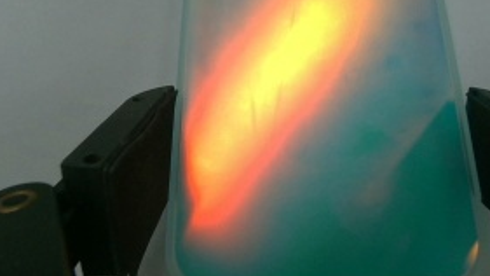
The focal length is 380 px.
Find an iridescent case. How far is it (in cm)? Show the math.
Position in the image: (321, 184)
Opposite edges: (178, 86), (457, 86)
Span in pixels = 457 - 178 = 279 px
Actual span ≈ 6.7 cm
Depth = focal length * actual span / span in pixels = 380 * 6.7 / 279 = 9.1 cm
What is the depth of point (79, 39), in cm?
11.8
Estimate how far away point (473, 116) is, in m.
0.084
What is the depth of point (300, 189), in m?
0.083
